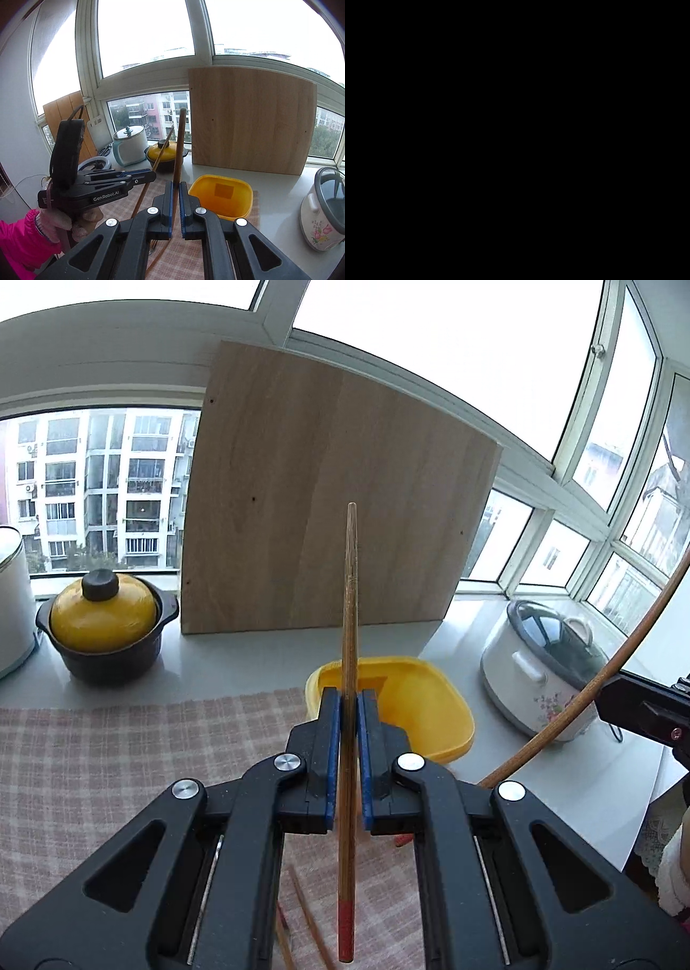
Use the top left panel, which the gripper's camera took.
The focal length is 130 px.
depth of the yellow plastic bin seen at (205, 194) ... 33.6 centimeters
closest between the darker brown chopstick seen at (179, 141) and pixel (115, 112) ... The darker brown chopstick seen at (179, 141)
point-to-point distance pixel (68, 183)–the darker brown chopstick seen at (179, 141) ... 13.5 centimeters
